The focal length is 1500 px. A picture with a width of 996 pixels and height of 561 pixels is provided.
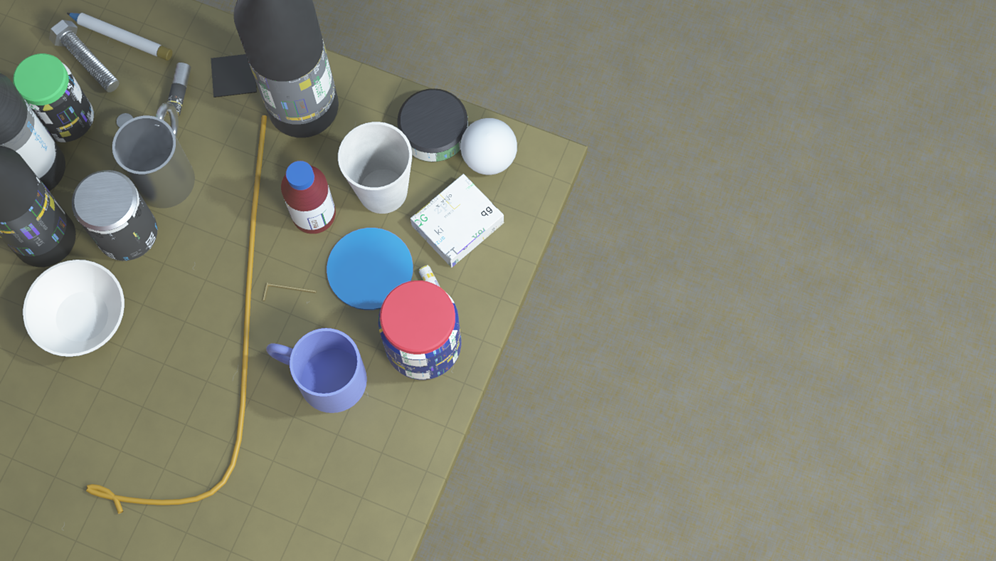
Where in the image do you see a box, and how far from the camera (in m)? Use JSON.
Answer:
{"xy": [457, 220], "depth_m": 1.765}

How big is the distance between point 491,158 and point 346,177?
0.581 ft

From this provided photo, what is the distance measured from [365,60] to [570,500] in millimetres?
836

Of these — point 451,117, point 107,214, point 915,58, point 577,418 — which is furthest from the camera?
point 915,58

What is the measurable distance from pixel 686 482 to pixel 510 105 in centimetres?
70.3

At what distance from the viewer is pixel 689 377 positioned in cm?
239.7

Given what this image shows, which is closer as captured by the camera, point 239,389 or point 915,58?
point 239,389

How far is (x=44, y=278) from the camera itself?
1.741 metres

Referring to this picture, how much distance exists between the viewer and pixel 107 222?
5.514 ft

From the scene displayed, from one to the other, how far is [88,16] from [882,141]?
4.375ft

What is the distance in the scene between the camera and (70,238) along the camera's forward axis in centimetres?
177.6

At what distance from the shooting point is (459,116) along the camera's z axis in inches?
70.84

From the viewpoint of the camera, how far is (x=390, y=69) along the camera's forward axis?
8.453ft

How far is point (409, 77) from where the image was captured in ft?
8.435

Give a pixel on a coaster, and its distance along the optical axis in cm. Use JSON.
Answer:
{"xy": [368, 267], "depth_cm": 177.2}

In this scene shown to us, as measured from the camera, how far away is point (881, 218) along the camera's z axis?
2479mm

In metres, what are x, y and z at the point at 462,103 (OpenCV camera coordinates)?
(-0.043, -0.213, 1.808)

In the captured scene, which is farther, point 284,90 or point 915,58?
point 915,58

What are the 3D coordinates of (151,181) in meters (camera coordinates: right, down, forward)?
(-0.400, -0.114, 1.725)
